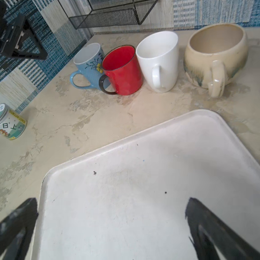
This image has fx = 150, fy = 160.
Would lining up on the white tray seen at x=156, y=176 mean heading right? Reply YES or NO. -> YES
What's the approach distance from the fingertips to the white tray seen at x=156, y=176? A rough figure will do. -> Around 13 centimeters forward.
